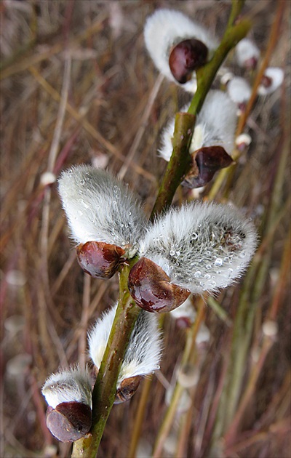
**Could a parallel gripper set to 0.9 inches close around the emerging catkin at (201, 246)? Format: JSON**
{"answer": true}

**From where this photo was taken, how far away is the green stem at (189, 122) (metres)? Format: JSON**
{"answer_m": 0.088}

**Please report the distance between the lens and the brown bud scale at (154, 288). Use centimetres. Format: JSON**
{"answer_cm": 7.4}

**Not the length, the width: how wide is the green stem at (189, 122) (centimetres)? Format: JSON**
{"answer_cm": 0.3}

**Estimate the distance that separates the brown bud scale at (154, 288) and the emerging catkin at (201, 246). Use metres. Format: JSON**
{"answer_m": 0.008}

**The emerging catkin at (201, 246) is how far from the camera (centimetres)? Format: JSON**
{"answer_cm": 7.1}

